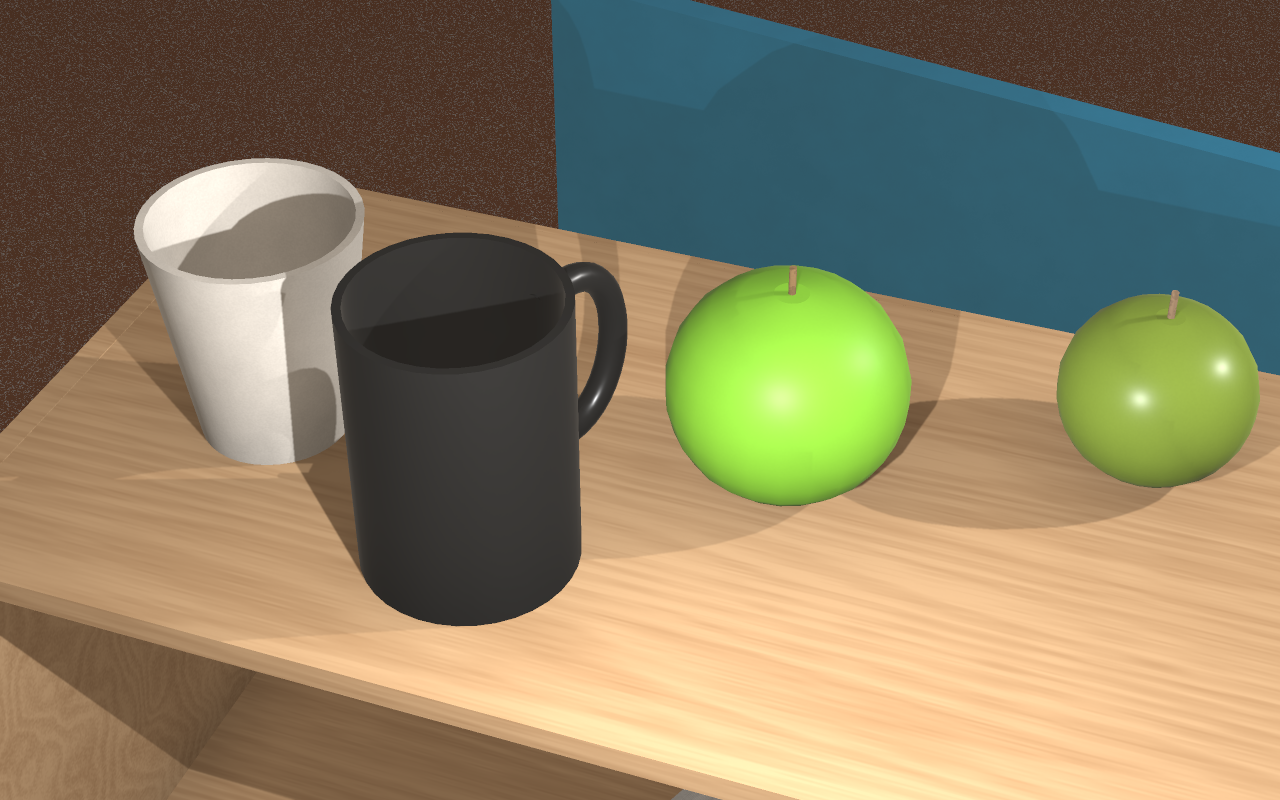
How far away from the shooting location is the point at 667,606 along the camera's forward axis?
2.265ft

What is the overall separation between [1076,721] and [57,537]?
0.341m

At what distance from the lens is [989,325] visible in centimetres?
81.1

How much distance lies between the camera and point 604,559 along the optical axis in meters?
0.708

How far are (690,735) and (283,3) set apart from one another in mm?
3247

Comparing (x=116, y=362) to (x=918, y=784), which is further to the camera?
(x=116, y=362)

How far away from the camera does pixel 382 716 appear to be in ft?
3.173

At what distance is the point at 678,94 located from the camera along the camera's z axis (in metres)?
1.491

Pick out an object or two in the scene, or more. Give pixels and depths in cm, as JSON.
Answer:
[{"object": "cup", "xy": [259, 325], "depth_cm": 69.9}]

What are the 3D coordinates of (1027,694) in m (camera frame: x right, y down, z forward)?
(0.120, 0.091, 0.659)

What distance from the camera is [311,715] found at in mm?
968

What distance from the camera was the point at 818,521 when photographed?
2.371 feet

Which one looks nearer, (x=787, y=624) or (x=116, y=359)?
(x=787, y=624)

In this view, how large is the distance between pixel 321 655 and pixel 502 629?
0.190 feet

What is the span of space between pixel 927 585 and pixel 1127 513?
3.16 inches

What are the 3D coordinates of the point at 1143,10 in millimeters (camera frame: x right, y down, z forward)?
(877, -678, 3699)

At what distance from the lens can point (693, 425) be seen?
697 mm

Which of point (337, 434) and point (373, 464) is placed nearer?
point (373, 464)
